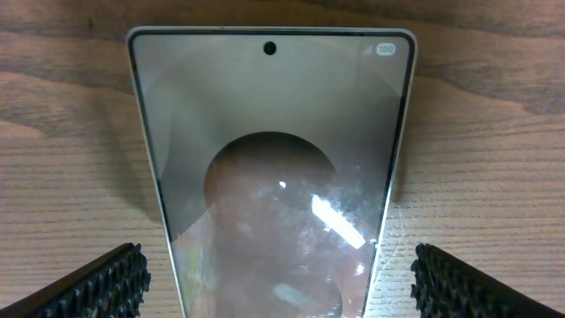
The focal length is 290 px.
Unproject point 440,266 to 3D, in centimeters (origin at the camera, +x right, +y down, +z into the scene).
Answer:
(4.7, 3.2, 8.5)

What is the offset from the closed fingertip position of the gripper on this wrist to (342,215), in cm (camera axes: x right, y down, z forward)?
(2.2, -1.3, 1.0)

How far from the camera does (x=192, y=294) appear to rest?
0.415 feet

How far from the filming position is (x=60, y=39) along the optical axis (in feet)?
0.271

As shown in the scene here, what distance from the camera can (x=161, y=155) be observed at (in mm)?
91

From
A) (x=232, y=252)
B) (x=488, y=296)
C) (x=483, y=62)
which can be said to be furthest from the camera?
(x=232, y=252)

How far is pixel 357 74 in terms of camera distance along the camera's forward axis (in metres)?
0.080

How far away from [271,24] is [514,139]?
0.090 metres

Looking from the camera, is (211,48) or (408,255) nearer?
(211,48)

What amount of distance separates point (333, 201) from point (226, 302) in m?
0.071

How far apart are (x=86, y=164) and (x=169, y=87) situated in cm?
4.6

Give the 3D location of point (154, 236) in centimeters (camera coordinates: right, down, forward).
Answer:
(-5.1, 3.0, 11.3)

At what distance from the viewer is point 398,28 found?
8.2 cm

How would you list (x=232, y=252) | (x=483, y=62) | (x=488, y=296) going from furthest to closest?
(x=232, y=252) → (x=483, y=62) → (x=488, y=296)

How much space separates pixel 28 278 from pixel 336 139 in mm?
142

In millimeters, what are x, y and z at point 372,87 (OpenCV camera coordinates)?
(25, -20, 82)

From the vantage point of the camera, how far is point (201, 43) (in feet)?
0.249

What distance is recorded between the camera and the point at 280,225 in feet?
0.355

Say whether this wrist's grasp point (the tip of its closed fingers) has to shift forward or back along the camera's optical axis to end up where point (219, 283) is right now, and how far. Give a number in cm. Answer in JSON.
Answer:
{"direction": "forward", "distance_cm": 2.8}

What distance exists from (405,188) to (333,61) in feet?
0.183

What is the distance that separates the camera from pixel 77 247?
115 mm

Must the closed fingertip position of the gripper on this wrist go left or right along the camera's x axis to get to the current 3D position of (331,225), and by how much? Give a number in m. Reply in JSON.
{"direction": "right", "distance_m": 0.018}

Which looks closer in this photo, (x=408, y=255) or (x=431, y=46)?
(x=431, y=46)

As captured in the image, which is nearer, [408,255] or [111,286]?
[111,286]

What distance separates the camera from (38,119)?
92 mm

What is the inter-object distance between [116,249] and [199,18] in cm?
7.3

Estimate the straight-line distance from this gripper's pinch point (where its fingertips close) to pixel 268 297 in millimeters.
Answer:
42
